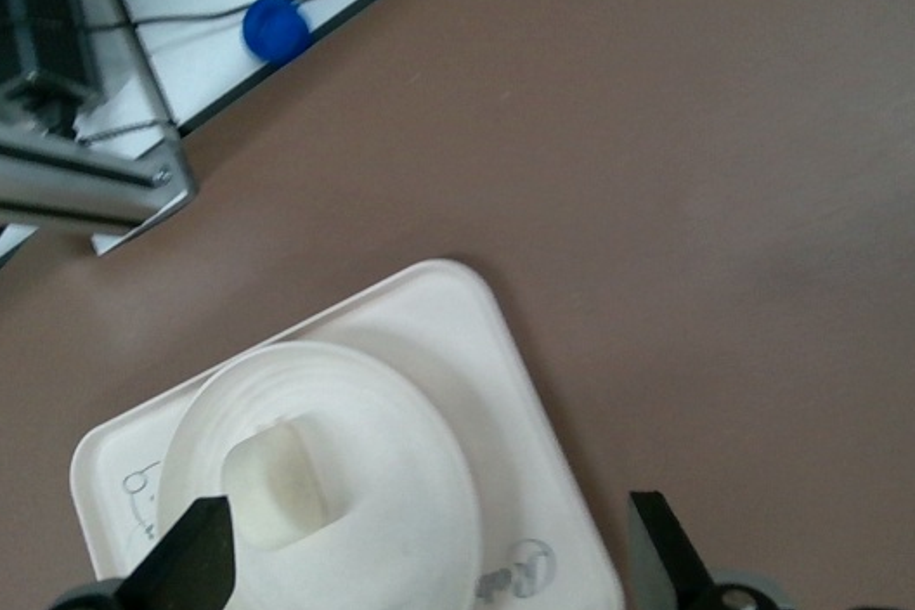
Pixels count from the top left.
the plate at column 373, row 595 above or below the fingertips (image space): below
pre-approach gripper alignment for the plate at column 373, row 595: left: 2 inches and down: 6 inches
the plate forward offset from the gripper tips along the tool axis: 7 inches
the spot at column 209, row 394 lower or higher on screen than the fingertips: higher
